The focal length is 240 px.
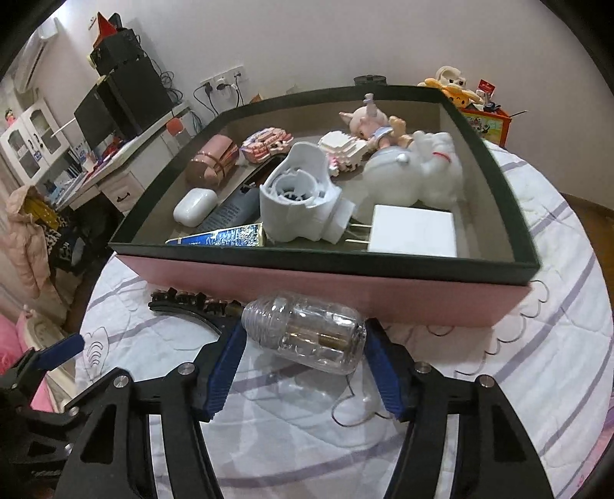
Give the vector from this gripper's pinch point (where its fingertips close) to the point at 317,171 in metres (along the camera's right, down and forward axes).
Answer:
(0.009, -0.094, 0.012)

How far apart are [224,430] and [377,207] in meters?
0.162

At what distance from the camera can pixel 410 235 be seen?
119mm

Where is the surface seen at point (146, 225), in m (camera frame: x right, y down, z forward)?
(-0.148, -0.036, 0.188)

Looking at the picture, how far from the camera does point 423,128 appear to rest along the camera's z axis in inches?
8.32

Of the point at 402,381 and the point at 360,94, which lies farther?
the point at 360,94

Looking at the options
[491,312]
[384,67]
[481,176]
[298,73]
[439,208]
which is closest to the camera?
[491,312]

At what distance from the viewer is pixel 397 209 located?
0.132 metres

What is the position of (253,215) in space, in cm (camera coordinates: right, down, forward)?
(-4.0, -3.8, 18.7)

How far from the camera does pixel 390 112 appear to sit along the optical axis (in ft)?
0.700

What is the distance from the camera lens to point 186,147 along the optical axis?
222mm

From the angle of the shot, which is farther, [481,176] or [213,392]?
[481,176]

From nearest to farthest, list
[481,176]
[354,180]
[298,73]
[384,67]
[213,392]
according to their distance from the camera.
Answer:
[213,392] → [481,176] → [354,180] → [384,67] → [298,73]

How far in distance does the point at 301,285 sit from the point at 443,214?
0.094 meters

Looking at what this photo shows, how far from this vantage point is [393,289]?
3.63 inches

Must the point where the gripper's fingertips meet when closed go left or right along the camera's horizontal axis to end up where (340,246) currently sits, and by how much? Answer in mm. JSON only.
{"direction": "right", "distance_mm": 23}

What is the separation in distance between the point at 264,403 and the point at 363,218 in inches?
5.35

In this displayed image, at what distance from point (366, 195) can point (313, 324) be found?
0.119m

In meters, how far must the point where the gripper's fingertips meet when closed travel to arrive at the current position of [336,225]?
0.061

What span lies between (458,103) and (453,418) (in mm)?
888

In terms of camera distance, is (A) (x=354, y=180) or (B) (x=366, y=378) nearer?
(B) (x=366, y=378)

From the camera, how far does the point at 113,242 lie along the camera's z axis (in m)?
0.149

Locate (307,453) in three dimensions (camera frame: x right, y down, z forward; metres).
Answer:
(0.003, 0.097, 0.091)

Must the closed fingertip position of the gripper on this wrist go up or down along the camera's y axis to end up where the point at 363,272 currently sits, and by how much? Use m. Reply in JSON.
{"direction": "up", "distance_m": 0.033}

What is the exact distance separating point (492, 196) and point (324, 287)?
11.2cm

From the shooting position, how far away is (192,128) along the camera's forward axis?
1002 millimetres

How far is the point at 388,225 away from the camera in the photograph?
12.6cm
